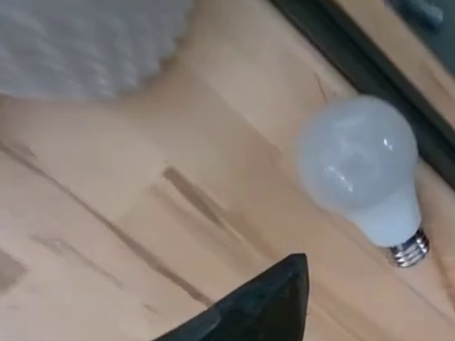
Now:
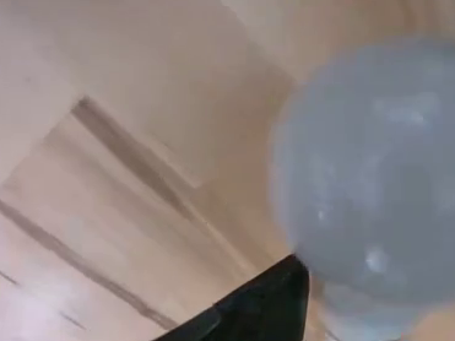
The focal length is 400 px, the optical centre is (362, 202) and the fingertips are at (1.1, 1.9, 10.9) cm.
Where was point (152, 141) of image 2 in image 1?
[204, 186]
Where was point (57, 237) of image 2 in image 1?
[145, 247]
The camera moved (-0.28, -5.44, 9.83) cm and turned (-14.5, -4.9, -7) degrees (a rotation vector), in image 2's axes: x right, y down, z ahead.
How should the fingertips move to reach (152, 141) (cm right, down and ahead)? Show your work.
Match in image 1: (204, 186)
Lens distortion: small
Without the rotation = (204, 186) rotated by (14.5, 4.9, 7) degrees = (245, 66)
Parallax in x = 245 - 152 = 93 px
Pixels from centre = 245 - 362 = -117 px
Depth = (focal length * move right - pixels from centre * move ahead) / parallax = (400 * (-0.28) - (-117) * 9.83) / 93 = (-112 - (-1150.11)) / 93 = 1038.11 / 93 = 11.2 cm
Right of the camera = (x - centre x) * depth / focal length = (152 - 362) * 11.2 / 400 = -5.9 cm
Down from the camera = (y - centre y) * depth / focal length = (141 - 202) * 11.2 / 400 = -1.7 cm
From the fingertips = (right, down, depth) - fingertips = (-5.9, -1.7, 11.2) - (1.1, 1.9, 10.9) = (-7.0, -3.6, 0.3) cm
Is that point where the fingertips would close? no
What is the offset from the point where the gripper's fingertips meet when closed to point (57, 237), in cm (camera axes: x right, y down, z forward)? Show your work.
Match in image 1: (145, 247)
Lens distortion: small
Without the rotation = (145, 247) rotated by (14.5, 4.9, 7) degrees = (188, 122)
Parallax in x = 188 - 57 = 131 px
Pixels from centre = 188 - 362 = -174 px
Depth = (focal length * move right - pixels from centre * move ahead) / parallax = (400 * (-0.28) - (-174) * 9.83) / 131 = (-112 - (-1710.42)) / 131 = 1598.42 / 131 = 12.2 cm
Right of the camera = (x - centre x) * depth / focal length = (57 - 362) * 12.2 / 400 = -9.3 cm
Down from the camera = (y - centre y) * depth / focal length = (237 - 202) * 12.2 / 400 = 1.1 cm
From the fingertips = (right, down, depth) - fingertips = (-9.3, 1.1, 12.2) - (1.1, 1.9, 10.9) = (-10.4, -0.8, 1.3) cm
Is that point where the fingertips would close? no
